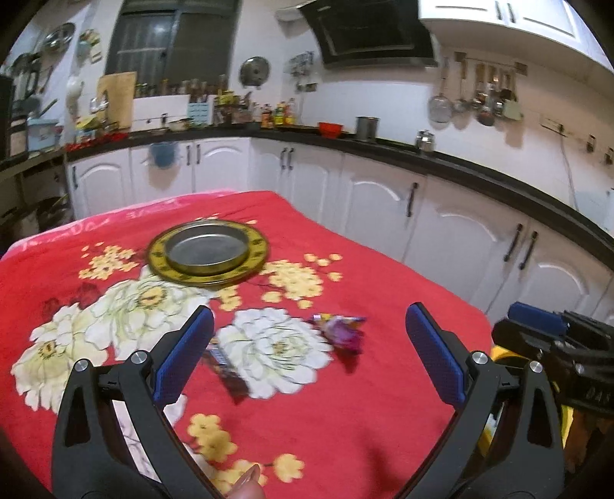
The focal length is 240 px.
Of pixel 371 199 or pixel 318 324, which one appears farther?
pixel 371 199

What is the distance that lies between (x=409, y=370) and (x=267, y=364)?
5.70 inches

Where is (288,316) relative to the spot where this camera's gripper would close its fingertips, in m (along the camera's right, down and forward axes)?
(-0.021, 0.048, 0.132)

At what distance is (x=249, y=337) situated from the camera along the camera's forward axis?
0.733 ft

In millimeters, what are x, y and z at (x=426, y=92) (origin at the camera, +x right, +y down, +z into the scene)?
(691, -878, 1032)

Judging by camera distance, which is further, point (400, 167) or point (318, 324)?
point (400, 167)

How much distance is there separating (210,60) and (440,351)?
2354 millimetres

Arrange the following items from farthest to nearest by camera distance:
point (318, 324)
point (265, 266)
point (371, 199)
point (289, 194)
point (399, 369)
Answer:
1. point (289, 194)
2. point (371, 199)
3. point (265, 266)
4. point (318, 324)
5. point (399, 369)

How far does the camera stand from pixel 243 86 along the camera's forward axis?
1740 millimetres

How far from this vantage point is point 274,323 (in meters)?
0.25

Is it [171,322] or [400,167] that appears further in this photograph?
[400,167]

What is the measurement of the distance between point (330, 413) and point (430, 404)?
0.325ft

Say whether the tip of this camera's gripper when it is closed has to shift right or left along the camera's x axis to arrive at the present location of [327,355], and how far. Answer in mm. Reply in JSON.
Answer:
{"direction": "right", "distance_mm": 21}

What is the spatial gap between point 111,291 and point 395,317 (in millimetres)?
366

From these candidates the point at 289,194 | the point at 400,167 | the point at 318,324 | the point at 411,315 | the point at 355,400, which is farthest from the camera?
the point at 289,194

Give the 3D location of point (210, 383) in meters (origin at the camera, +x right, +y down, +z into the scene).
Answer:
(-0.084, 0.121, 0.167)

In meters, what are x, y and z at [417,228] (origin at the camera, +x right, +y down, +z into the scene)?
(0.398, -0.058, 0.788)

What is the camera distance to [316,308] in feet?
0.92

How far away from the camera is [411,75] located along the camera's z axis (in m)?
1.05

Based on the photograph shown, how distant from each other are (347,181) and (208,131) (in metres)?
0.97

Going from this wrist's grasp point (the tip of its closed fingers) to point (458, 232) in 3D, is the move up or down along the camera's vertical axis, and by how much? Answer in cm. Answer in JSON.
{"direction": "up", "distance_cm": 7.3}

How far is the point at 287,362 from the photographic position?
20.4cm

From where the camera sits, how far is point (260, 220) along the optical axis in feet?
1.54

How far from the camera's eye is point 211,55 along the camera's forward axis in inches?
57.35

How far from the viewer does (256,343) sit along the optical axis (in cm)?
21.9

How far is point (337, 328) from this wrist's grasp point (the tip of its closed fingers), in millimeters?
101

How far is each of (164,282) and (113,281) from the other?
0.08m
